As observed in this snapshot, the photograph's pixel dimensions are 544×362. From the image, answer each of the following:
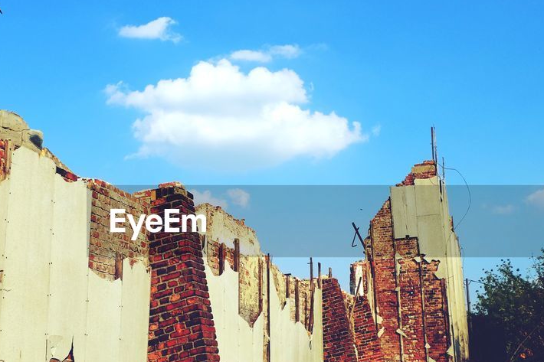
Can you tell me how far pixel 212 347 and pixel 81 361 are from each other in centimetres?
186

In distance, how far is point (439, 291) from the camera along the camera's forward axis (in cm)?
1943

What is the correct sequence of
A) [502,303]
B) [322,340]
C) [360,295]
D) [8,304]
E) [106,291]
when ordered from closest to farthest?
[8,304] → [106,291] → [322,340] → [360,295] → [502,303]

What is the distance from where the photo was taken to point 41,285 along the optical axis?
19.7 feet

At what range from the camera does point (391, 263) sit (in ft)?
66.3

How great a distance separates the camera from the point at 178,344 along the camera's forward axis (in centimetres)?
761

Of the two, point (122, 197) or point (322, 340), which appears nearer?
point (122, 197)

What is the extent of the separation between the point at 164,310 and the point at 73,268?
5.26 feet

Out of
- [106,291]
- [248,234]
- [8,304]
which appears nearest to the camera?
[8,304]

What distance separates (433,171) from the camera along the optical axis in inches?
851

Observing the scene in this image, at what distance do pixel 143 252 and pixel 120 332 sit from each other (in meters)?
1.10

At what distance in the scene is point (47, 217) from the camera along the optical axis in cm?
626

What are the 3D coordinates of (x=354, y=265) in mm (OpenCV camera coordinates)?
(3024, 3169, 23264)

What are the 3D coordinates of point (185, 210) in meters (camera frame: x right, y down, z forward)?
(-1.15, 0.40, 8.15)

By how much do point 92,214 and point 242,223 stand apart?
4.62m

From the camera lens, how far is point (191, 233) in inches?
316

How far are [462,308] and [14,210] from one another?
61.3ft

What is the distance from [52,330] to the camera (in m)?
6.07

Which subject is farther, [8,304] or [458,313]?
[458,313]

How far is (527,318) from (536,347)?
11.1 metres

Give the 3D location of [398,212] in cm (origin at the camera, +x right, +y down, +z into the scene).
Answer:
(411, 106, 2086)

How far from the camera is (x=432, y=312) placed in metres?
19.2

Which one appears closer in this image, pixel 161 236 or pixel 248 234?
pixel 161 236
